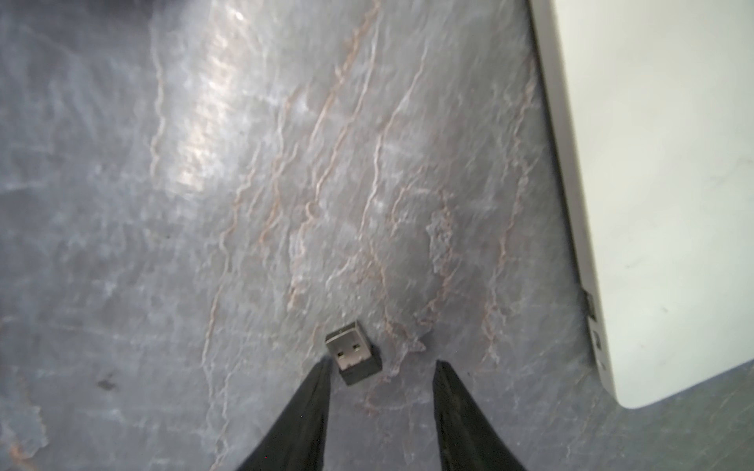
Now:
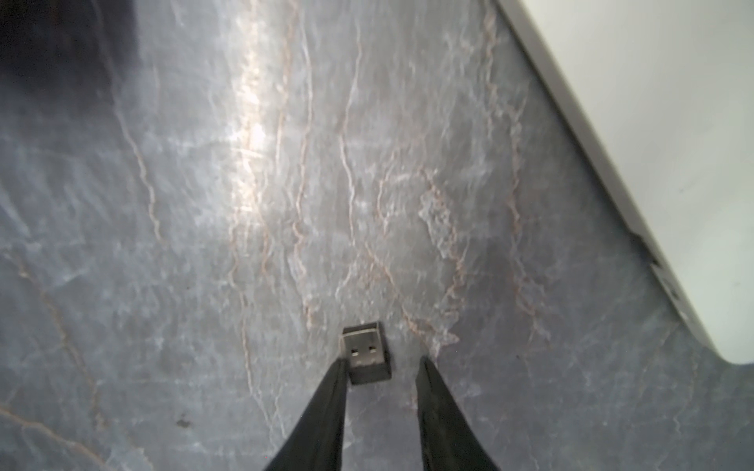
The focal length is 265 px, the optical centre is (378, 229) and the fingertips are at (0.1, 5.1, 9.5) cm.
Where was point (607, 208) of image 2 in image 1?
[570, 265]
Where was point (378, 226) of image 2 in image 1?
[387, 228]
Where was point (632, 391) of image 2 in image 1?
[545, 418]
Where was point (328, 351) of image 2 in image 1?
[300, 336]
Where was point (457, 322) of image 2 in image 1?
[428, 333]
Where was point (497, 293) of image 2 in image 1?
[469, 314]
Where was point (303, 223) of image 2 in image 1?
[317, 205]
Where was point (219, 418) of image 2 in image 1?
[154, 385]
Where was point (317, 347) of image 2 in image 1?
[291, 329]
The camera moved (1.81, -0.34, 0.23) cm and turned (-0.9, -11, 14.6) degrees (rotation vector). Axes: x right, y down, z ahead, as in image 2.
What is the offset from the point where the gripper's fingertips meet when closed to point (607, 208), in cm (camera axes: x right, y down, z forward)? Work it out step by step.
Same point in image 1: (570, 265)
Lens distortion: small
Corrected for the turn = (570, 265) rotated by (0.9, 11, -14.6) degrees = (664, 201)
Parallax in x = 664 - 607 = 57 px
Pixels from centre = 664 - 378 = 286 px
Depth = (focal length * move right - pixels from centre * move ahead) / parallax = (265 * 1.81 - 286 * 0.23) / 57 = (479.65 - 65.78) / 57 = 413.87 / 57 = 7.3 cm
Right of the camera = (x - centre x) * depth / focal length = (607 - 378) * 7.3 / 265 = 6.3 cm
Down from the camera = (y - centre y) * depth / focal length = (208 - 229) * 7.3 / 265 = -0.6 cm
From the fingertips = (right, down, depth) - fingertips = (6.3, -0.6, 7.3) - (0.1, 5.1, 9.5) = (6.2, -5.7, -2.2) cm
If I closed now, would that point be between the fingertips? no
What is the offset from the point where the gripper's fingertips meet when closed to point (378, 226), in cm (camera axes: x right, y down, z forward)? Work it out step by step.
Same point in image 1: (387, 228)
Lens distortion: small
Corrected for the turn = (387, 228) rotated by (0.9, 11, -14.6) degrees = (437, 215)
Parallax in x = 437 - 378 = 59 px
Pixels from centre = 437 - 378 = 59 px
Depth = (focal length * move right - pixels from centre * move ahead) / parallax = (265 * 1.81 - 59 * 0.23) / 59 = (479.65 - 13.57) / 59 = 466.08 / 59 = 7.9 cm
Right of the camera = (x - centre x) * depth / focal length = (378 - 378) * 7.9 / 265 = 0.0 cm
Down from the camera = (y - centre y) * depth / focal length = (226 - 229) * 7.9 / 265 = -0.1 cm
From the fingertips = (right, down, depth) - fingertips = (0.0, -0.1, 7.9) - (0.1, 5.1, 9.5) = (-0.1, -5.2, -1.6) cm
If I closed now, would that point be between the fingertips? no
